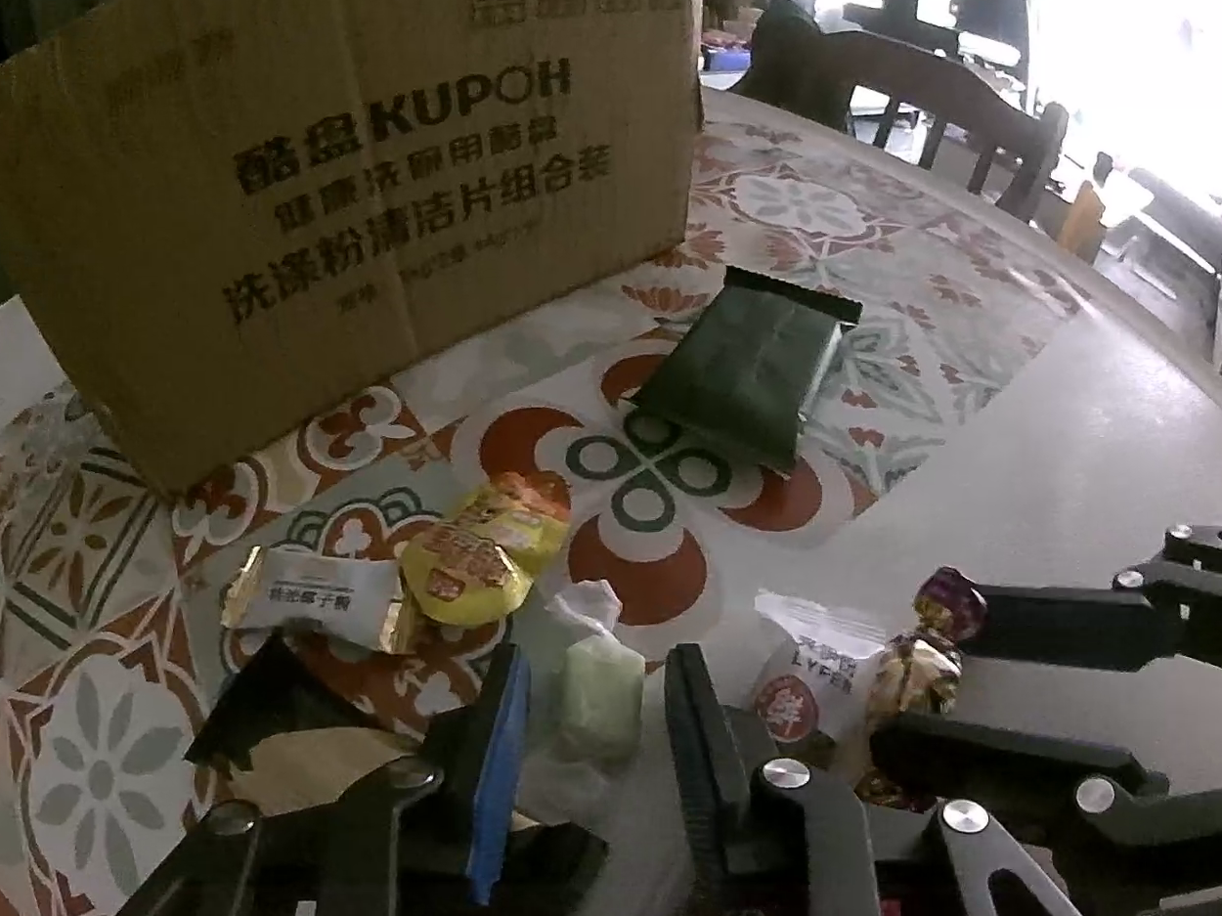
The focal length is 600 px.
If this photo were mirrored horizontally, would the dark green packet @ [741, 380] appear to the left or right of the yellow snack pouch?
Answer:
left
If this photo were mirrored left to right, would the part of the cardboard box @ [318, 155] end up on the left half?
Answer:
no
With y measured upward from the image's bottom edge, which of the dark green packet @ [741, 380] or the yellow snack pouch comes first when sorting by y descending?
Answer:
the dark green packet
An instruction says 'move ___ from the dark green packet @ [741, 380] to reach the yellow snack pouch' in the camera's view. Which word would make it wrong, left or right?
Answer:
right
Pushing a blind up over this picture from the bottom, which disappears first: the yellow snack pouch or the dark green packet @ [741, 380]?
Answer:
the yellow snack pouch
